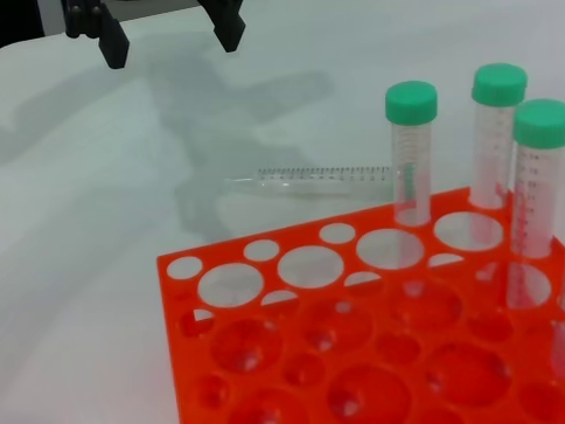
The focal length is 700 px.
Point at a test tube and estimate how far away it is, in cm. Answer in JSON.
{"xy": [410, 99], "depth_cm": 29.3}
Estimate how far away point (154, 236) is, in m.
0.451
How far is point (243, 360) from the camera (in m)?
0.287
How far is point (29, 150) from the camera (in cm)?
56.4
